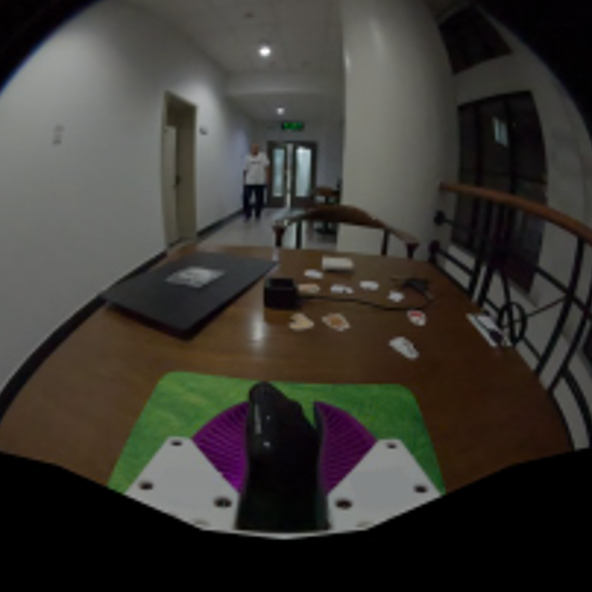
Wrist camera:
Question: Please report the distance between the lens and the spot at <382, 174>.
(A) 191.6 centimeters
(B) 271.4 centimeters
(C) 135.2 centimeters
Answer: C

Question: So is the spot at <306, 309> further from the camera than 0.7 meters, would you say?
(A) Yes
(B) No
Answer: B

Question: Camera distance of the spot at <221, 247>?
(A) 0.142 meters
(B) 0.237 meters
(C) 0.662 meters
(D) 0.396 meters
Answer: C

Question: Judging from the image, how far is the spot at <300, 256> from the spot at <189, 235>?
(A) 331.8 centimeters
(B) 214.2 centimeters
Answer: A

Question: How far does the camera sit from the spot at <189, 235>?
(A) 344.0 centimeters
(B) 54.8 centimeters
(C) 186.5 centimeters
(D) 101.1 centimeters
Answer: A

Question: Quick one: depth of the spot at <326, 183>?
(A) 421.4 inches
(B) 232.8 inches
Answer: B

